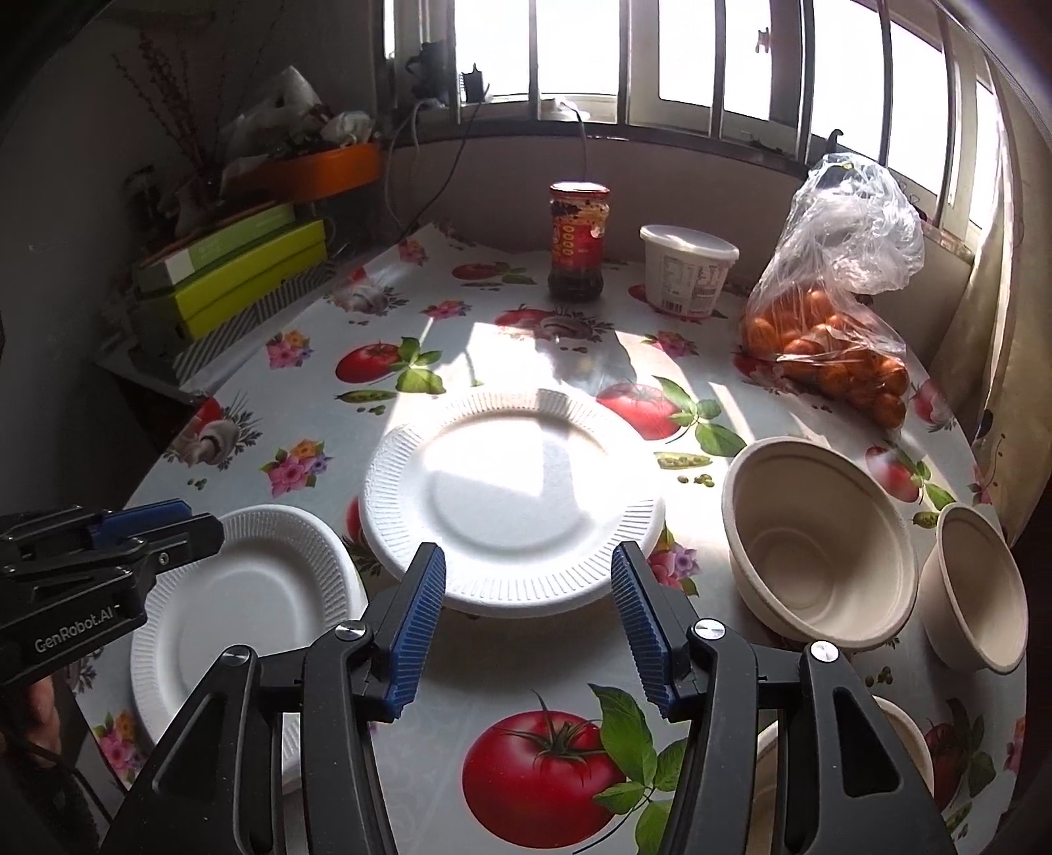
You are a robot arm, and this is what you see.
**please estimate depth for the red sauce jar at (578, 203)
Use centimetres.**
The red sauce jar at (578, 203) sits about 36.5 centimetres away.

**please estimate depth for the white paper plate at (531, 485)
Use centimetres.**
The white paper plate at (531, 485) sits about 24.1 centimetres away.

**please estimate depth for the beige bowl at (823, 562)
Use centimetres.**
The beige bowl at (823, 562) sits about 19.1 centimetres away.

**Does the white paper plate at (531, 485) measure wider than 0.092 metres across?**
Yes

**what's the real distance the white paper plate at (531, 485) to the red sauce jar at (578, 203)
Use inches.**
Close to 12.1 inches.

